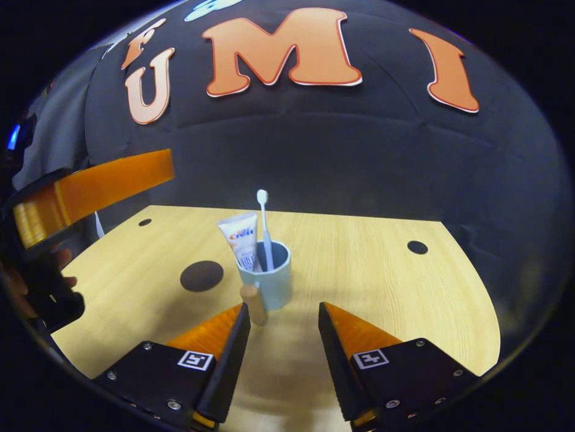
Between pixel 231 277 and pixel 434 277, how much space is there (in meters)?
0.404

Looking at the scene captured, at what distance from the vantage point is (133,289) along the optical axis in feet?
0.979

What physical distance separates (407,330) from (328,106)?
488mm

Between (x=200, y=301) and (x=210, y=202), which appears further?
(x=210, y=202)

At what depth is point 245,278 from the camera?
24.6 centimetres

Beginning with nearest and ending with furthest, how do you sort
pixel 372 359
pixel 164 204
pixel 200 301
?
pixel 372 359 < pixel 200 301 < pixel 164 204

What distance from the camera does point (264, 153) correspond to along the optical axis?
471 millimetres

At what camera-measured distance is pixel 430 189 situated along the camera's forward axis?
403 millimetres

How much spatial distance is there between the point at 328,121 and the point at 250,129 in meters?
0.186

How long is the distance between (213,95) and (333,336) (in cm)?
55.7

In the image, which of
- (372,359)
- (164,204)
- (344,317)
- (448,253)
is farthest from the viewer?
(164,204)

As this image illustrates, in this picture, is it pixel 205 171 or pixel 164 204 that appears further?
pixel 164 204

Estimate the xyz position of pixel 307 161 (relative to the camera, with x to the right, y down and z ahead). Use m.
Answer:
(0.048, -0.149, 0.458)

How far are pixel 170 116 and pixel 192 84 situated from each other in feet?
0.452

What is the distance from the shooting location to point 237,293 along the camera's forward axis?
0.312 meters

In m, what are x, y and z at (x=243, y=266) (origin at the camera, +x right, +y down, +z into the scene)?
(-0.056, 0.073, 0.243)

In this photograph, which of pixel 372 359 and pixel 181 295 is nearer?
pixel 372 359

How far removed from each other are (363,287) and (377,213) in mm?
271

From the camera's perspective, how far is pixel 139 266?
375 mm

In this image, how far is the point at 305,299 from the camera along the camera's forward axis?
0.295m

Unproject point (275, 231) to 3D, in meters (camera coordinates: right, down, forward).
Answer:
(-0.030, 0.044, 0.496)

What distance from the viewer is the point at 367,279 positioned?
32.2 cm

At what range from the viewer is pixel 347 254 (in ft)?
1.291
